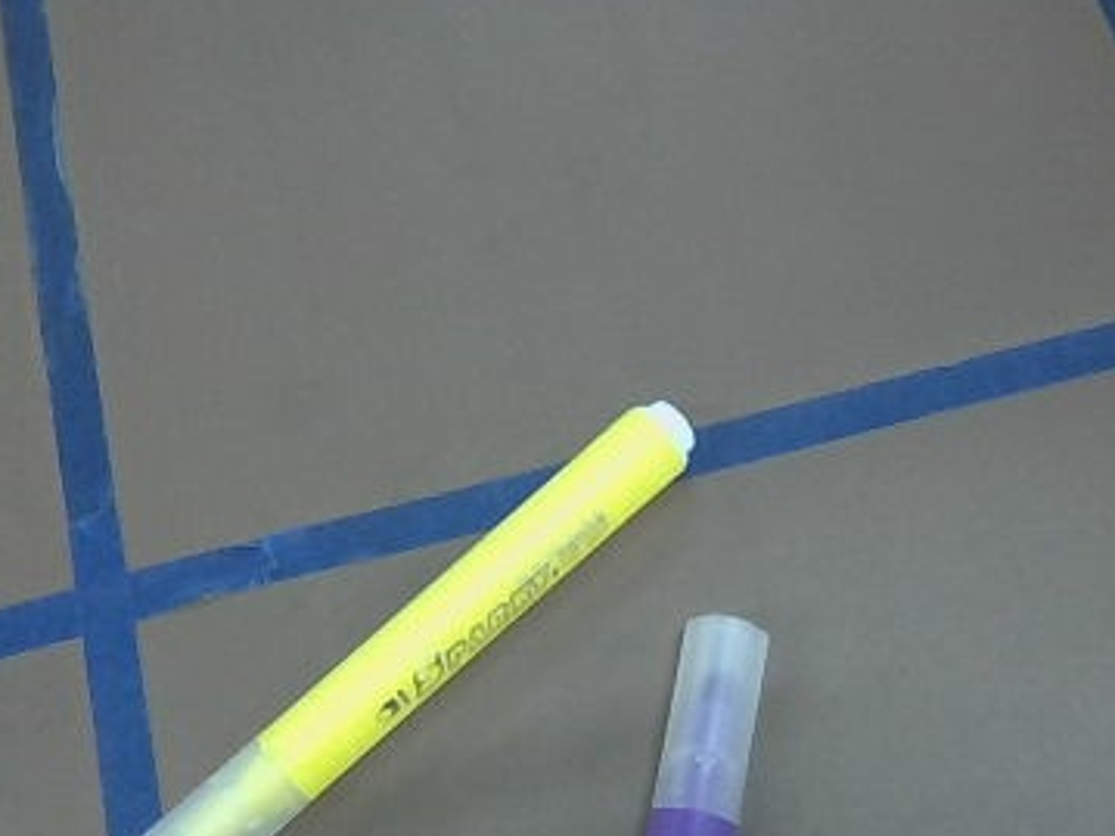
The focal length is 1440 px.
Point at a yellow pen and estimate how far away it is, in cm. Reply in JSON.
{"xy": [430, 641], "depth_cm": 25.3}
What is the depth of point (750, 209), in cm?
29.8
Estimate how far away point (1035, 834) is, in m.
0.249
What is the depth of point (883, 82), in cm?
30.9
